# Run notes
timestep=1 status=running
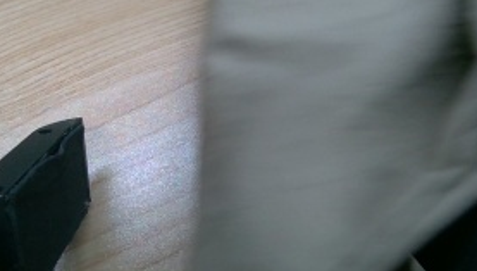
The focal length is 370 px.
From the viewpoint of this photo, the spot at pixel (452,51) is 12 cm away.
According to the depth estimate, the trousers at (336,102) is 11 cm from the camera.
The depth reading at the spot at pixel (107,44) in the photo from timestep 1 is 12 cm.
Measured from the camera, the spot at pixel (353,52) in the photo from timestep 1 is 12 cm away.
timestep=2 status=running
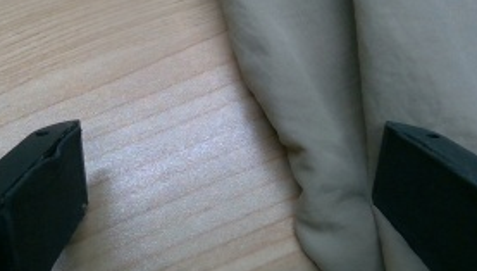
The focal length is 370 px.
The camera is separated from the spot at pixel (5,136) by 10 cm.
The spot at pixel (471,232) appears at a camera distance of 7 cm.
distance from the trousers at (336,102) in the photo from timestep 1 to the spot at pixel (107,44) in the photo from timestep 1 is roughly 8 cm
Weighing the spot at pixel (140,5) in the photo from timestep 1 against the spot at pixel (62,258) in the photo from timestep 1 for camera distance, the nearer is the spot at pixel (62,258) in the photo from timestep 1.
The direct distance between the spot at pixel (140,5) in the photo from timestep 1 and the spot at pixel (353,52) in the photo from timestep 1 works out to 8 cm.
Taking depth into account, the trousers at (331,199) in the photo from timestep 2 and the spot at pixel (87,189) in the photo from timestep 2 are 6 cm apart.
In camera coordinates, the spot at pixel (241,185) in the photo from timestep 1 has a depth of 9 cm.
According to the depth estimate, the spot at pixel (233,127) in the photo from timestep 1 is 10 cm from the camera.
